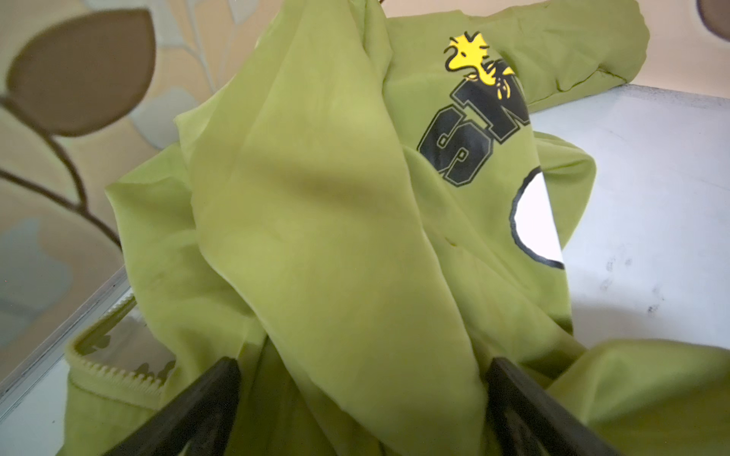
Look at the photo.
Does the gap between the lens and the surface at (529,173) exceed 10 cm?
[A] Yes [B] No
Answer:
A
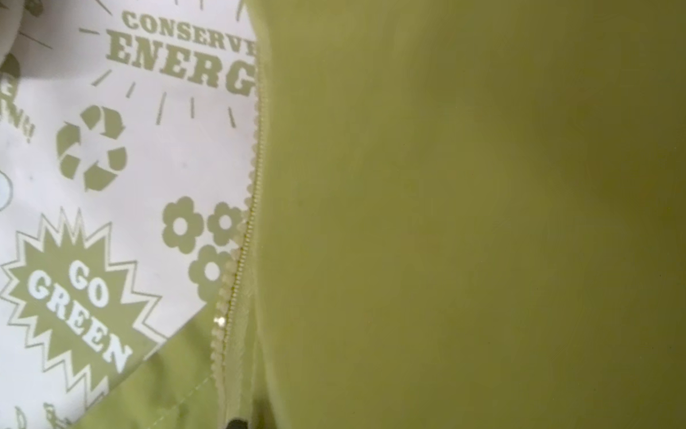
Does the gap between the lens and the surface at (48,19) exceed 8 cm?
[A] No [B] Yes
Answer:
B
